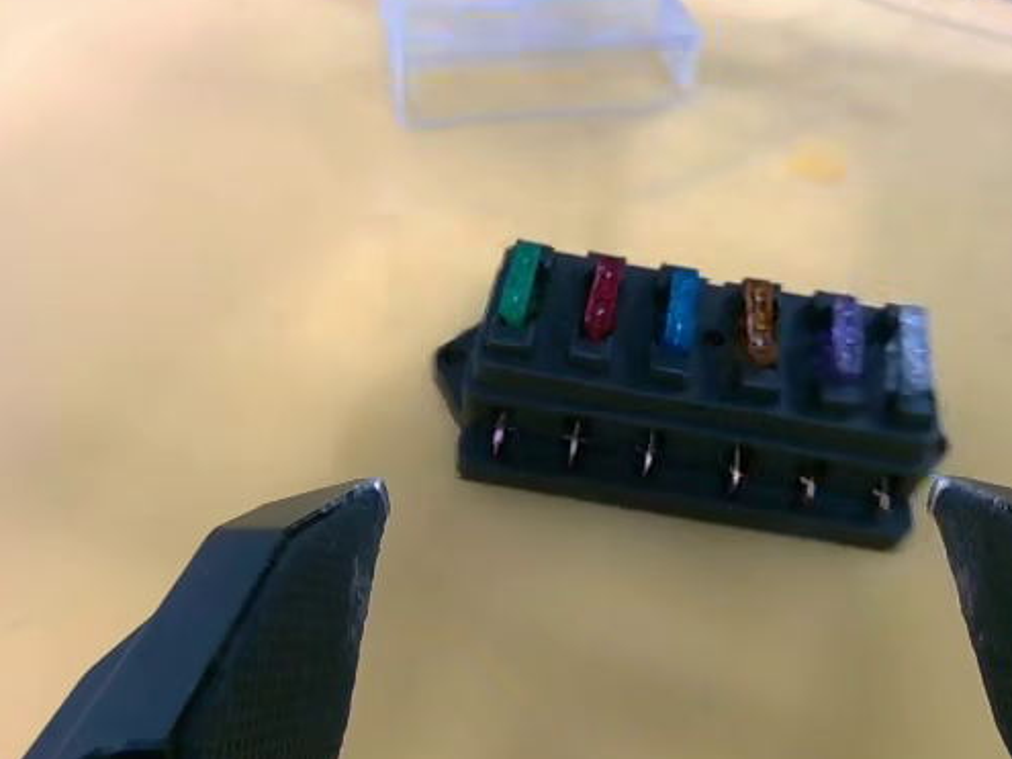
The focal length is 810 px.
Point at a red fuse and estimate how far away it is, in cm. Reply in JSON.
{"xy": [606, 291], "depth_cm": 16.1}
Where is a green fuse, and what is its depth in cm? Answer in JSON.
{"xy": [524, 269], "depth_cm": 16.5}
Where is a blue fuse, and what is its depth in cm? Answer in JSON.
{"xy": [687, 285], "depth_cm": 16.4}
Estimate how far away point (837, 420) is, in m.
0.150
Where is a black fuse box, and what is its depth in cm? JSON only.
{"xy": [573, 404], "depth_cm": 15.6}
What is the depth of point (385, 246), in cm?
20.7
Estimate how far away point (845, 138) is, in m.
0.253
